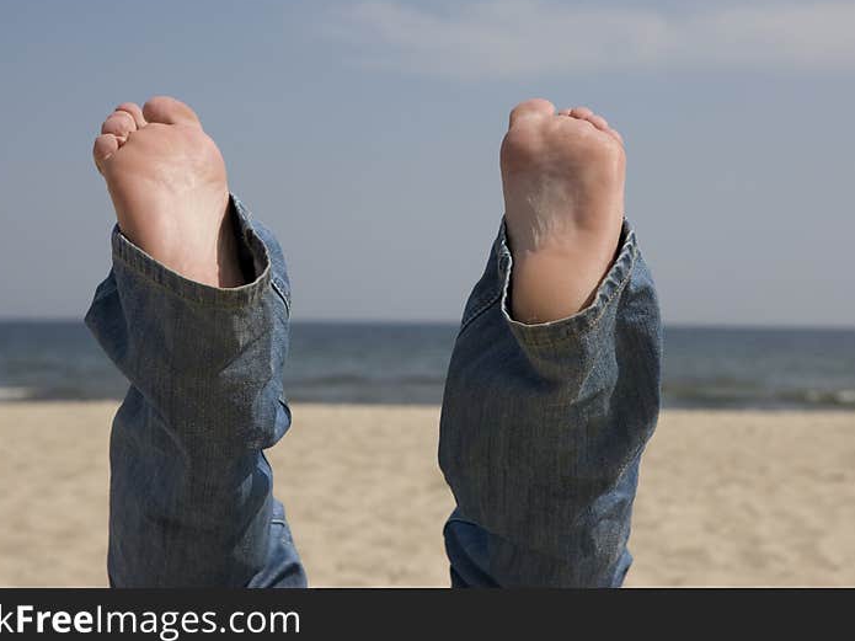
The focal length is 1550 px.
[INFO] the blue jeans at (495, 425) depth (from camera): 1.167 meters
